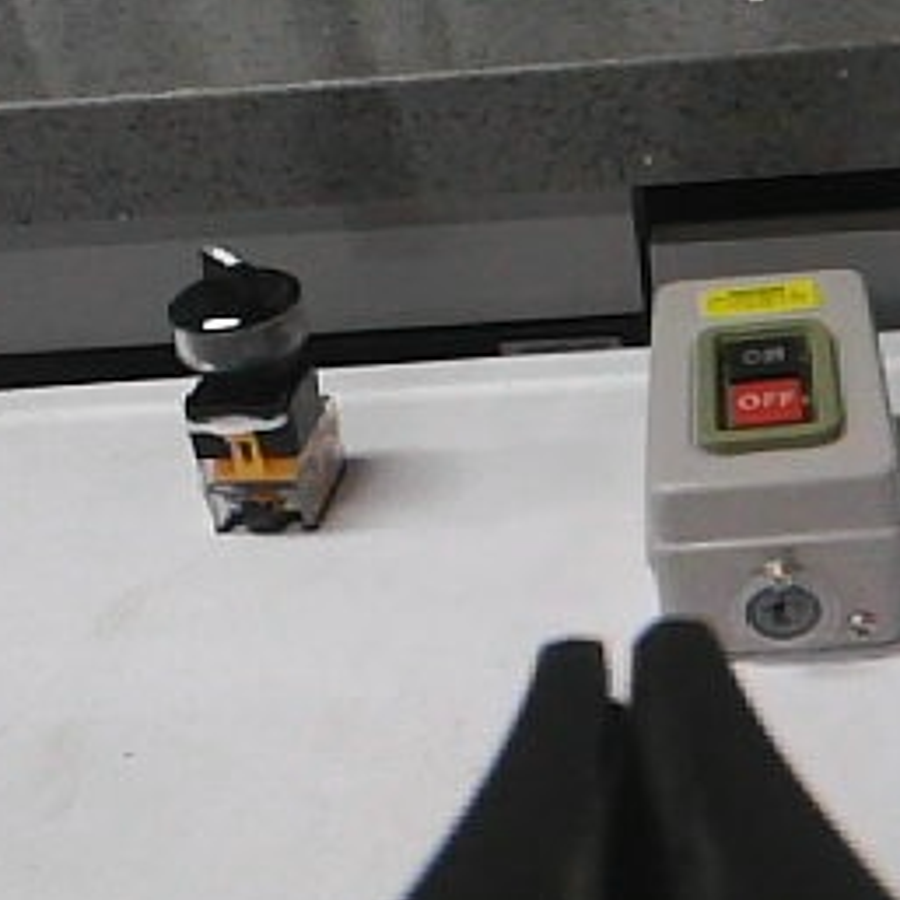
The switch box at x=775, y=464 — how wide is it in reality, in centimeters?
Approx. 5.4 cm
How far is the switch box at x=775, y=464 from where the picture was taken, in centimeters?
Approx. 37.7 cm
